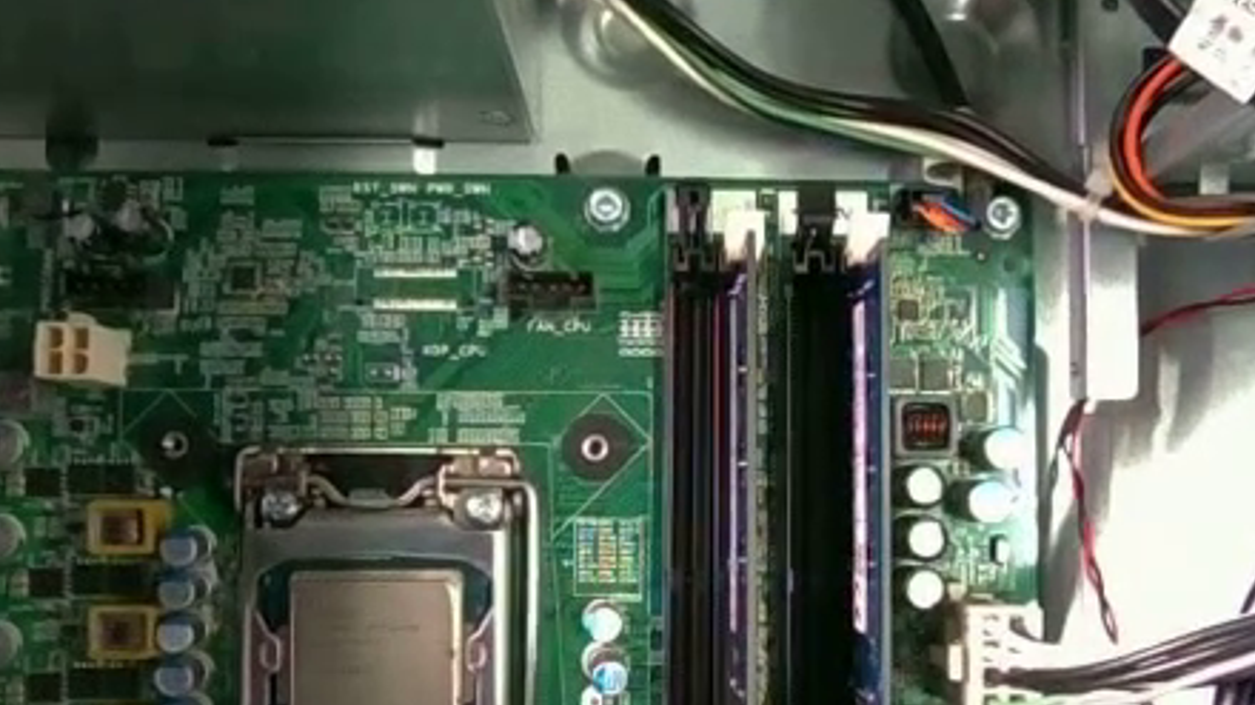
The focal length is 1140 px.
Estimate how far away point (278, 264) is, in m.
0.204
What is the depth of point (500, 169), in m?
0.214
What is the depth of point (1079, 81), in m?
0.217
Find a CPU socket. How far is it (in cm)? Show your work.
Pixel: (389, 637)
Opposite edges: (243, 655), (526, 655)
Size in pixels = 526 − 243 = 283 px
Real size ≈ 4.8 cm
Distance from the camera = focal length × real size / size in pixels = 1140 × 4.8 / 283 = 19.3 cm
